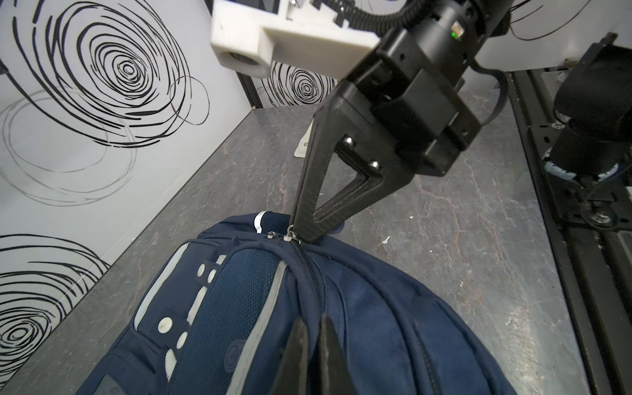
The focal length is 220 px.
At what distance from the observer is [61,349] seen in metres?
0.36

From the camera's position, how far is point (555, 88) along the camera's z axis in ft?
1.42

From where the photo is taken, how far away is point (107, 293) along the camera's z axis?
0.41 m

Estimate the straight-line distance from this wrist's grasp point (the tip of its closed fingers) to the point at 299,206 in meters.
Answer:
0.07

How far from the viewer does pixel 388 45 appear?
0.10 m

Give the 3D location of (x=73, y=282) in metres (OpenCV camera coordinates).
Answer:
(-0.481, 0.153, 0.441)

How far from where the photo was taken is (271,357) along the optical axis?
11.3cm

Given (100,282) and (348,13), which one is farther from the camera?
(100,282)

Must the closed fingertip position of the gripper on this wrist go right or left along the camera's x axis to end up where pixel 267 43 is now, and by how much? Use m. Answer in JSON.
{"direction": "left", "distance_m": 0.024}

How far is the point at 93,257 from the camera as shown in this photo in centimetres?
46.6

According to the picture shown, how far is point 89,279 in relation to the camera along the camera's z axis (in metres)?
0.46

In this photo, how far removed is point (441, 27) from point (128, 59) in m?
0.64

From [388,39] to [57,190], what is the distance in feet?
1.99

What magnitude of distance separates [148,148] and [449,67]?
634mm

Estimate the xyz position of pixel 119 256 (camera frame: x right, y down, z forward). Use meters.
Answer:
(-0.441, 0.117, 0.499)

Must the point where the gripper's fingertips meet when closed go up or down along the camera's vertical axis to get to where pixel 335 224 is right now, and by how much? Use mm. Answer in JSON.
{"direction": "up", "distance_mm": 36}

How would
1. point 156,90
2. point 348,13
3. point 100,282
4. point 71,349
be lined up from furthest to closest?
1. point 156,90
2. point 100,282
3. point 71,349
4. point 348,13

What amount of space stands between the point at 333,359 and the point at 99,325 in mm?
499

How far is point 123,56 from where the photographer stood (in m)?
0.48

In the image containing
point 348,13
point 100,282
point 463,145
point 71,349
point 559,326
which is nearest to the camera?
point 463,145

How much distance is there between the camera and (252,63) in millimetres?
123

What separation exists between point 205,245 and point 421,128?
287mm

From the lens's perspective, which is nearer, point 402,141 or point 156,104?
point 402,141

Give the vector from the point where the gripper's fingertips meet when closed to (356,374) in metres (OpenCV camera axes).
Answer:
(0.025, 0.041, 0.031)

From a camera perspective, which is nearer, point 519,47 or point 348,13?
point 348,13

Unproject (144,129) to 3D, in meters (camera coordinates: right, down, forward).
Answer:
(-0.405, -0.159, 0.526)

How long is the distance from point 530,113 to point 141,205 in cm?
84.7
